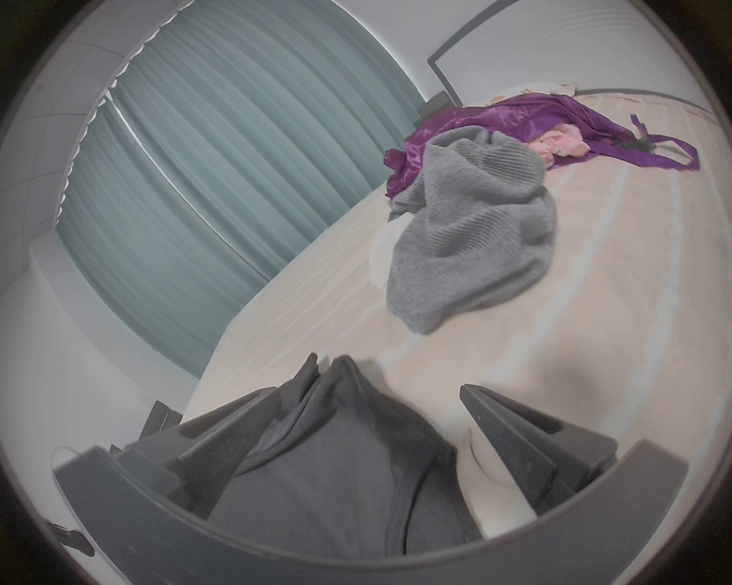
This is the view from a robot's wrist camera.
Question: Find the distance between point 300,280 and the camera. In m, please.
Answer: I'd estimate 0.578 m.

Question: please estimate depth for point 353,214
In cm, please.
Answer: It's 80.0 cm away.

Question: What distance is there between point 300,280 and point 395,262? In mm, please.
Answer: approx 448 mm

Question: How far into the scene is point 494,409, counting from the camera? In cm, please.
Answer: Around 6.2 cm.

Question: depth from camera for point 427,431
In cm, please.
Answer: It's about 10.7 cm away.

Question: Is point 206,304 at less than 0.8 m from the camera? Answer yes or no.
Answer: no

